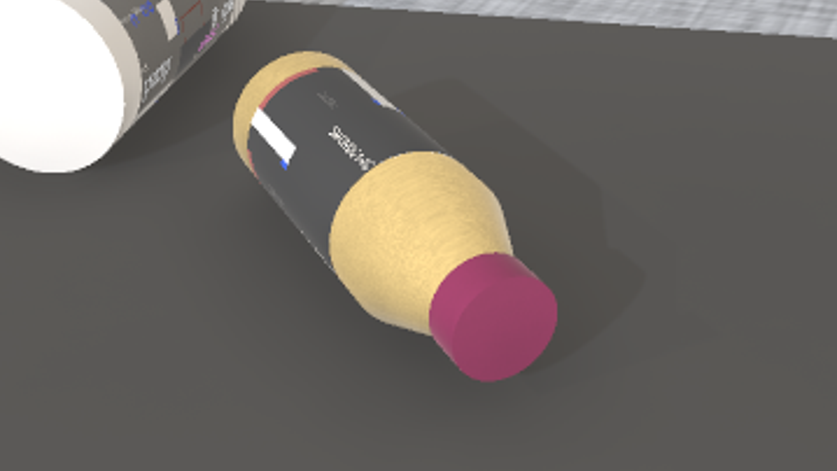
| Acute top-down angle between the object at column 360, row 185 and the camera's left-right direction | 64° |
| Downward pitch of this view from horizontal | 30° |
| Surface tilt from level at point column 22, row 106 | 90° |
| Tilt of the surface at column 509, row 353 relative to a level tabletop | 90° |
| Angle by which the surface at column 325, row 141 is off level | 35° |
